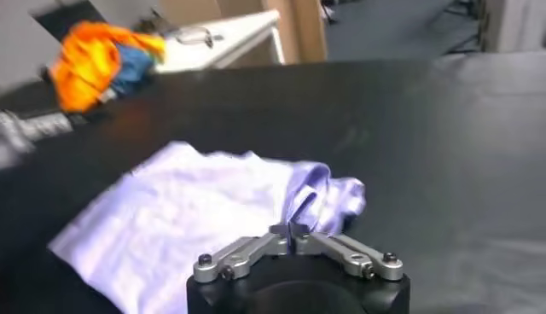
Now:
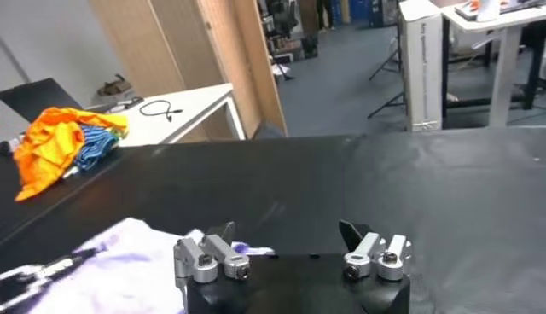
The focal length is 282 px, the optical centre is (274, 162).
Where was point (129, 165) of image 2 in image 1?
[168, 89]
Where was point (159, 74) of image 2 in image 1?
[196, 7]
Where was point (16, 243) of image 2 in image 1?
[55, 161]
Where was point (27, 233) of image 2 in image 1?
[65, 151]
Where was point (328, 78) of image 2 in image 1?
[379, 22]
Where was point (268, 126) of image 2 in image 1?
hidden
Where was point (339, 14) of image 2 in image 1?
out of view
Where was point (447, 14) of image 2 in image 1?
out of view
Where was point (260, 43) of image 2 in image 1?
out of view
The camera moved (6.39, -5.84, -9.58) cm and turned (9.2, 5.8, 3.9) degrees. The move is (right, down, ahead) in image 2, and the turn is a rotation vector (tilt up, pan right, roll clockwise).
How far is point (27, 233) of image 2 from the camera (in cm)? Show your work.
In image 1: (65, 151)
Lens distortion: small
Without the rotation = (65, 151) rotated by (-9.2, -5.8, -3.9) degrees = (16, 214)
Parallax in y = 214 - 233 = -19 px
Pixels from centre = 214 - 162 = 52 px
Depth = (focal length * move down - pixels from centre * move ahead) / parallax = (282 * (-5.84) - 52 * (-9.58)) / (-19) = (-1646.88 - (-498.16)) / (-19) = -1148.72 / (-19) = 60.5 cm
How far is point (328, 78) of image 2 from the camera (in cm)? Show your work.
In image 1: (379, 22)
Lens distortion: small
Without the rotation = (379, 22) rotated by (-9.2, -5.8, -3.9) degrees = (335, 73)
Parallax in x = 335 - 328 = 7 px, too small to triangulate
Depth ~ 364.4 cm
